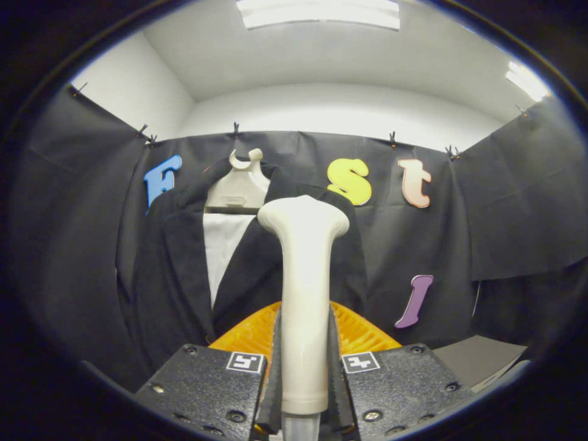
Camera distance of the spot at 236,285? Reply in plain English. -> Estimated at 232 mm.
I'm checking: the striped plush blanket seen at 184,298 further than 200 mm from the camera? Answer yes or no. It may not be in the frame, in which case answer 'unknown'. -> unknown
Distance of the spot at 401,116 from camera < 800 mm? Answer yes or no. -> no
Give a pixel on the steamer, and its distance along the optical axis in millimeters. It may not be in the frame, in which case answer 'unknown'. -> 304,269, 120 mm
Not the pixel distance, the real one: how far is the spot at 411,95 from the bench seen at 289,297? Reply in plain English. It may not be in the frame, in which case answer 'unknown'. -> unknown
